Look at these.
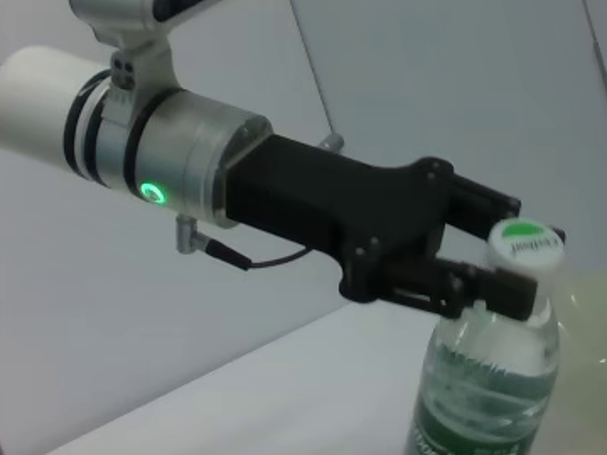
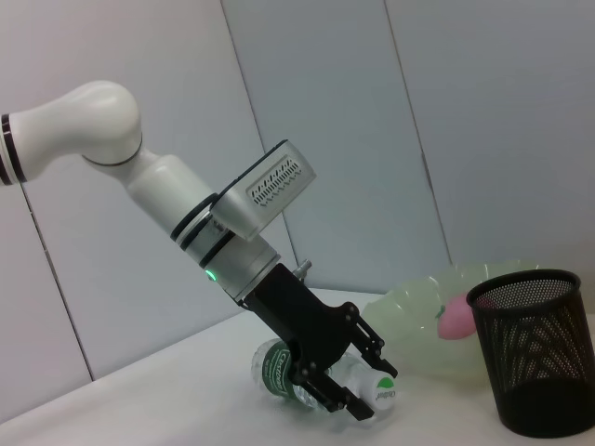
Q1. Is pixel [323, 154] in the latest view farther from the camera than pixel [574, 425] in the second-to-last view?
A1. yes

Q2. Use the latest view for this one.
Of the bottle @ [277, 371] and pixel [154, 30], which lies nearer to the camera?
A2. bottle @ [277, 371]

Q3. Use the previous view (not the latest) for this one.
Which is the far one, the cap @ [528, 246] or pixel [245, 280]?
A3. pixel [245, 280]

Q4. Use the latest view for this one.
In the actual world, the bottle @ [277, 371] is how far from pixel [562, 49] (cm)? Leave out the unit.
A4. 41.9

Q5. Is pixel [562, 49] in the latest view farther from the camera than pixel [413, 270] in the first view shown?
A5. yes

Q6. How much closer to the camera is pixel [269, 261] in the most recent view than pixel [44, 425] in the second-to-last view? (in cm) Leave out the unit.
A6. 45.4

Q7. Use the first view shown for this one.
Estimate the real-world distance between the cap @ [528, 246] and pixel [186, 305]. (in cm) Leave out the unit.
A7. 59.8

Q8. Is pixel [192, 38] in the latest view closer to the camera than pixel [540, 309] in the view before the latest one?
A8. no

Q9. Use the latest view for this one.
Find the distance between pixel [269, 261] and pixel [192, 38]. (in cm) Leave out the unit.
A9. 64.7

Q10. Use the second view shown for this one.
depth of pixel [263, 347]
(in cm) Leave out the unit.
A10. 62.8

